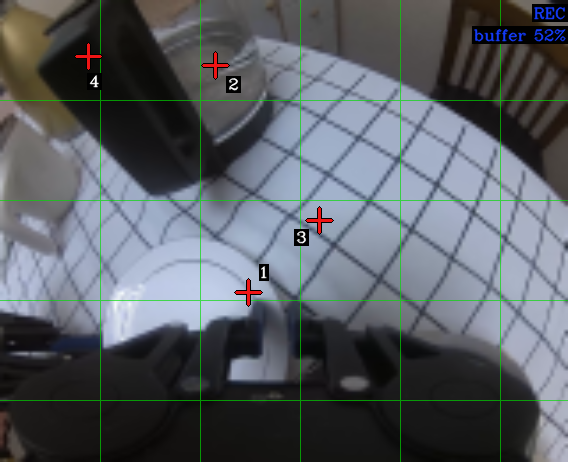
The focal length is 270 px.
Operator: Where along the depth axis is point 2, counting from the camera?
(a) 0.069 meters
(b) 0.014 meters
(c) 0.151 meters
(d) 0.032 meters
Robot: (c) 0.151 meters
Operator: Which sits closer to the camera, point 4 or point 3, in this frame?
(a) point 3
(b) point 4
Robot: (b) point 4
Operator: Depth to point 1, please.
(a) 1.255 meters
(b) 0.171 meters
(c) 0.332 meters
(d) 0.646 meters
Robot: (b) 0.171 meters
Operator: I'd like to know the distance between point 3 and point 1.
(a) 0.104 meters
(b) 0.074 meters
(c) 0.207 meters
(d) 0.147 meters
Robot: (b) 0.074 meters
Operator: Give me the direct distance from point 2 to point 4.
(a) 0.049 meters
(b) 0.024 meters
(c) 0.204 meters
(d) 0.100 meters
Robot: (d) 0.100 meters
